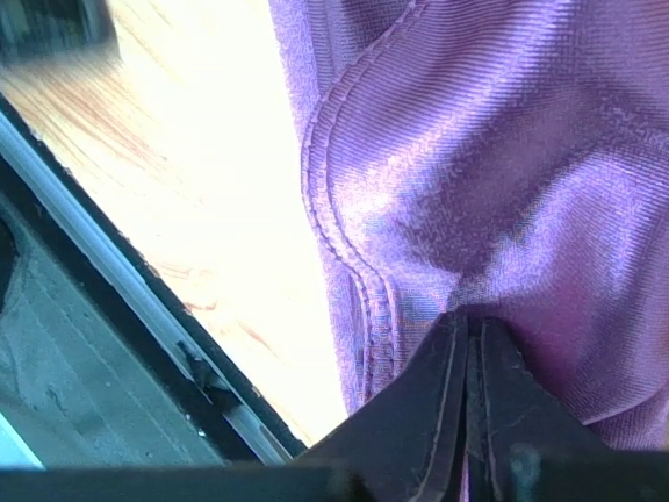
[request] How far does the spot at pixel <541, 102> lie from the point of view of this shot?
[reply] 4.5 inches from the camera.
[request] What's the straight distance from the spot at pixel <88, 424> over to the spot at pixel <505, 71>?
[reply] It's about 9.5 inches.
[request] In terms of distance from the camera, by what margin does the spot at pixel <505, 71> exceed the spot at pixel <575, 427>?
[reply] Close to 1.1 inches.
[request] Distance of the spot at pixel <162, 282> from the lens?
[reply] Roughly 9.7 inches.
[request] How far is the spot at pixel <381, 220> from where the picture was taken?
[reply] Around 5.2 inches.
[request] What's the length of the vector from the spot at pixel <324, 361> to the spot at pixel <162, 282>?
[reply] About 2.9 inches.
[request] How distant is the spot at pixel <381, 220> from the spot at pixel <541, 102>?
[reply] roughly 1.4 inches
